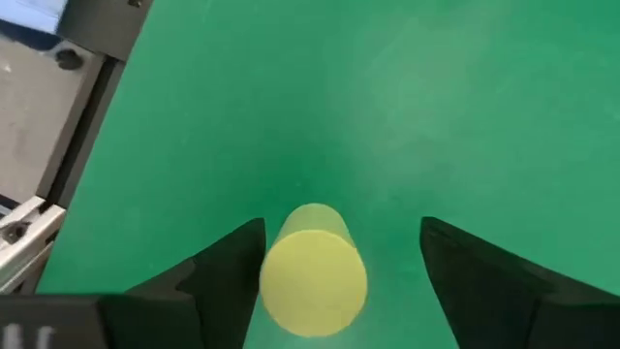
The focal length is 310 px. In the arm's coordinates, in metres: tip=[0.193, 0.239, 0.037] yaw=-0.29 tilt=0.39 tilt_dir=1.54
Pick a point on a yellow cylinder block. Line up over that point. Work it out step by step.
Yellow cylinder block: pixel (312, 269)
Spot straight below the gripper: (341, 228)
Offset right in the picture ≈ -0.007 m
Offset up in the picture ≈ -0.006 m
Picture right, in the arm's axes = (cos(yaw), sin(yaw)) = (cos(-0.29), sin(-0.29)) = (0.958, -0.286)
Picture up, in the arm's axes = (-sin(yaw), cos(yaw)) = (0.286, 0.958)
Move = offset right × picture right + offset up × picture up = -0.007 × (0.958, -0.286) + (-0.006) × (0.286, 0.958) = (-0.008, -0.004) m
Target = tip + move = (0.193, 0.239) + (-0.008, -0.004) = (0.185, 0.235) m
Distance to move = √((-0.008)² + (-0.004)²) = 0.009 m
Lined up already (within 0.02 m)? 0.009 < 0.02, so yes
